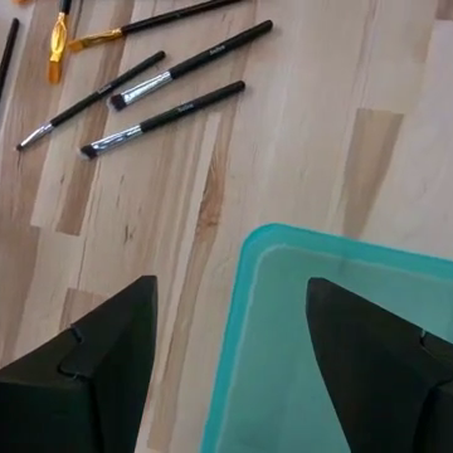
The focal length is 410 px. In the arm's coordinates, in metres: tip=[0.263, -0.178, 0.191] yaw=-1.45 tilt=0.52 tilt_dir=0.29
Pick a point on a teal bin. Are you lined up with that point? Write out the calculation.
Teal bin: pixel (379, 277)
Spot straight below the gripper: (232, 299)
Offset right in the image ~ 0.099 m
Offset up in the image ~ 0.014 m
Image right, in the arm's axes = (cos(yaw), sin(yaw)) = (cos(-1.45), sin(-1.45)) = (0.121, -0.993)
Image up, in the arm's axes = (-sin(yaw), cos(yaw)) = (0.993, 0.121)
Move = offset right * image right + offset up * image up = 0.099 * (0.121, -0.993) + 0.014 * (0.993, 0.121) = (0.026, -0.097) m
Goal = tip + move = (0.263, -0.178) + (0.026, -0.097) = (0.289, -0.275) m
Distance to move = sqrt(0.026**2 + (-0.097)**2) = 0.100 m
Lined up (within 0.02 m)? 0.100 >= 0.02, so no
